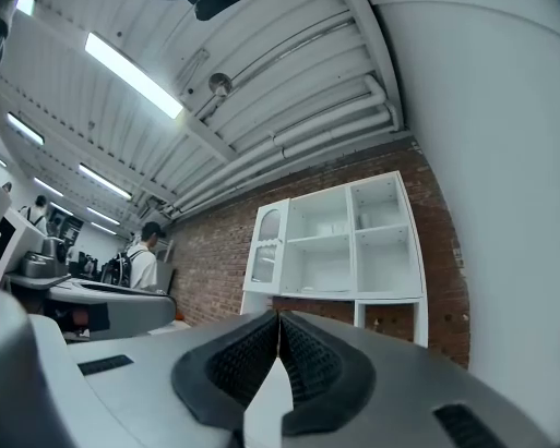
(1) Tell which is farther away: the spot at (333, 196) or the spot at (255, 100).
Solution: spot at (255, 100)
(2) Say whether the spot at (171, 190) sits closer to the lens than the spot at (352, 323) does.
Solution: No.
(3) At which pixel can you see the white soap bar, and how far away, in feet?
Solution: White soap bar not found.
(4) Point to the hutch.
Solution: (335, 251)
